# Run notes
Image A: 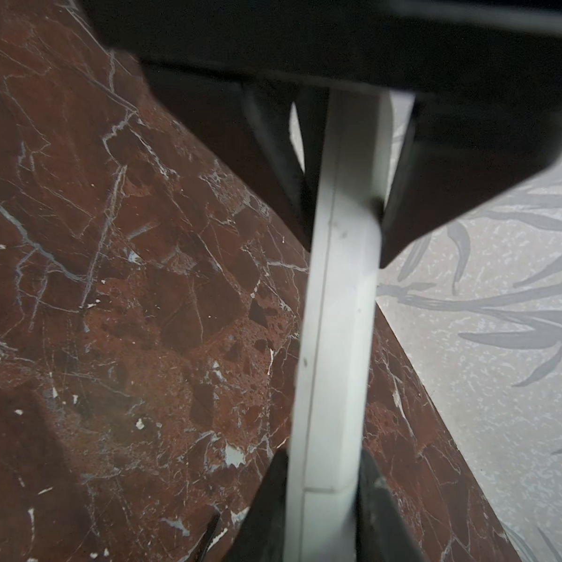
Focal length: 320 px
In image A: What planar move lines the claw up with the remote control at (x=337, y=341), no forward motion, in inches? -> right by 0.2 in, up by 1.7 in
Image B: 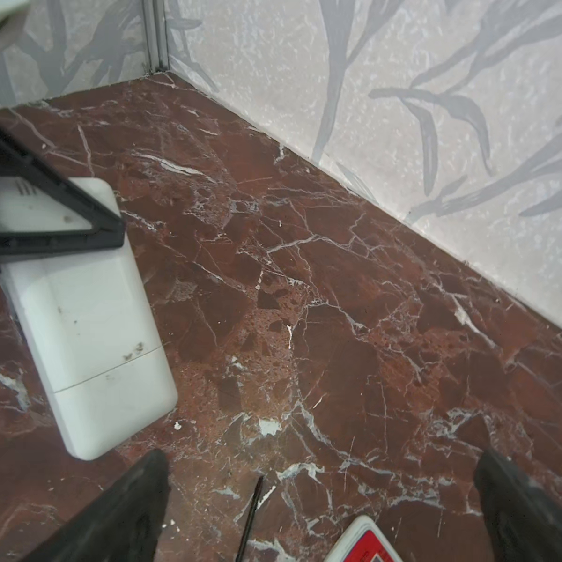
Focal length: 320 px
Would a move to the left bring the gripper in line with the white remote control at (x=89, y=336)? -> yes
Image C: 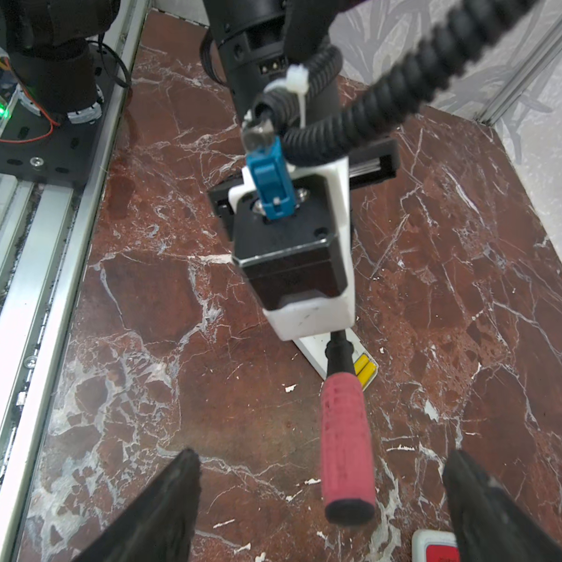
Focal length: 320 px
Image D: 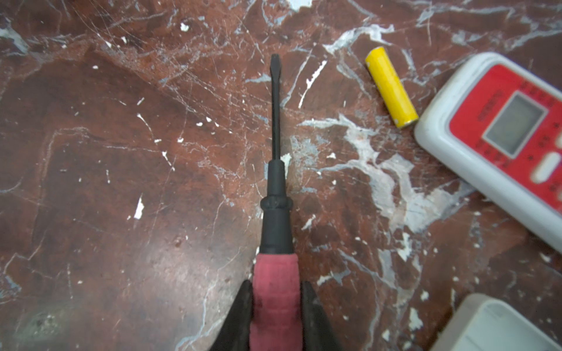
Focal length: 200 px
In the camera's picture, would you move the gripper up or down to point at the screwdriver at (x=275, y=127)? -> up
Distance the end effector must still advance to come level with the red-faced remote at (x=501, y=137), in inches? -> about 1.0 in
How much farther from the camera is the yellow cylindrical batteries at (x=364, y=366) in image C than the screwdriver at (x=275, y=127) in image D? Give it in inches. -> 8.3 in
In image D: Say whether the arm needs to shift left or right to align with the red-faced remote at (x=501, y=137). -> right
